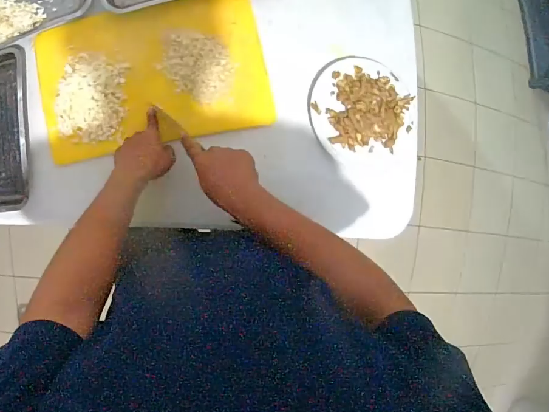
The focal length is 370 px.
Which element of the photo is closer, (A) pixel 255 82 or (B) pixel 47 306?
(B) pixel 47 306

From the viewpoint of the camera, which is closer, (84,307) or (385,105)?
(84,307)

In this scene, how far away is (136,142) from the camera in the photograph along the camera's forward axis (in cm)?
56.0

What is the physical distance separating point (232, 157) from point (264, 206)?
4.02 inches

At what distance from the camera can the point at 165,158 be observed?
58.2cm

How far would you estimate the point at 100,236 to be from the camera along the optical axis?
1.335 feet

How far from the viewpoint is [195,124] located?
682 mm

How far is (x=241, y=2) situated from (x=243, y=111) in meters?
0.234

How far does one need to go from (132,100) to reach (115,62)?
0.086 metres

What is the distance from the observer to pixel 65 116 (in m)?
0.616

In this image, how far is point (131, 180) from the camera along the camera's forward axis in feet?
1.613

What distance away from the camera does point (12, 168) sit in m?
0.621

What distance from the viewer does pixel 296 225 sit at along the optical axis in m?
0.493

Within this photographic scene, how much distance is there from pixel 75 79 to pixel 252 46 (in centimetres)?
34.5

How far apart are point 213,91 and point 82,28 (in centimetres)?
29.4

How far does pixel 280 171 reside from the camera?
2.439 feet

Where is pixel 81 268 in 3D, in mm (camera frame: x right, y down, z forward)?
(-210, 66, 365)

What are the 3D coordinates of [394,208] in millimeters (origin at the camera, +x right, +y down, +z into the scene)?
(257, -2, 766)

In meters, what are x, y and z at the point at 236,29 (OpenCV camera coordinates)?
(-0.054, -0.352, 0.683)

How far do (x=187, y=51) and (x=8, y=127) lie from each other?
396mm
